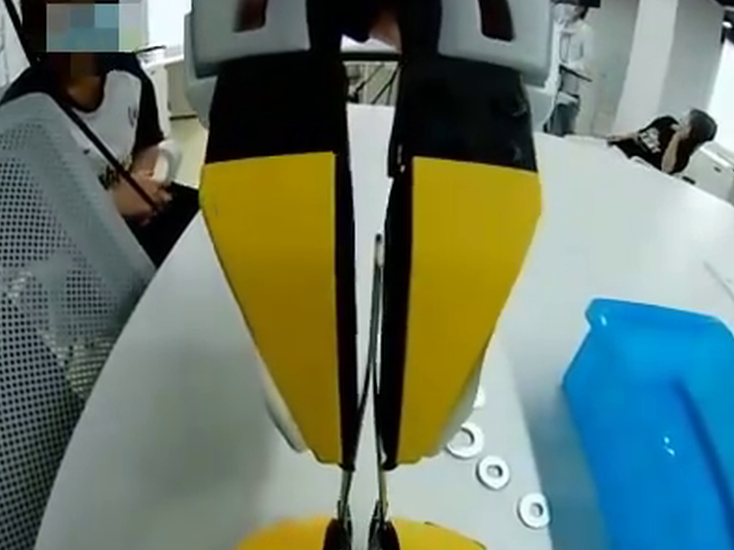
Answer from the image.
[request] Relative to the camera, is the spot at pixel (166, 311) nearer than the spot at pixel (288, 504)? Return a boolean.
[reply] False
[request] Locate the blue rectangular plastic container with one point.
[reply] (616, 446)
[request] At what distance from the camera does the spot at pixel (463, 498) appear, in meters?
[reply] 0.136
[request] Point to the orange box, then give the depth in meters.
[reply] No orange box in view
